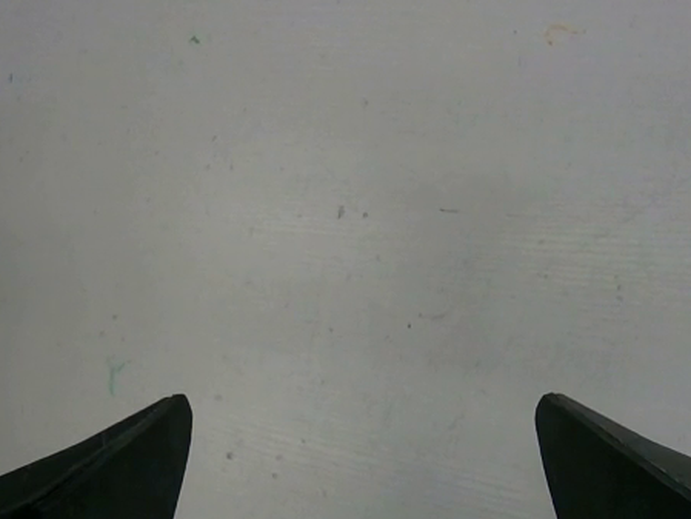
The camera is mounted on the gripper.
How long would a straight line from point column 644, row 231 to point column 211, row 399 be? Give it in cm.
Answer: 26.1 centimetres
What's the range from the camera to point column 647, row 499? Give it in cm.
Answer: 8.7 centimetres
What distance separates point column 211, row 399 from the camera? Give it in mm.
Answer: 369 millimetres
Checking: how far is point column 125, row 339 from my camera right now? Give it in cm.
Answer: 39.8 centimetres
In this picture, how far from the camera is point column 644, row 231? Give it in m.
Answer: 0.293 metres
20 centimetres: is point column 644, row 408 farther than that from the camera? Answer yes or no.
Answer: yes
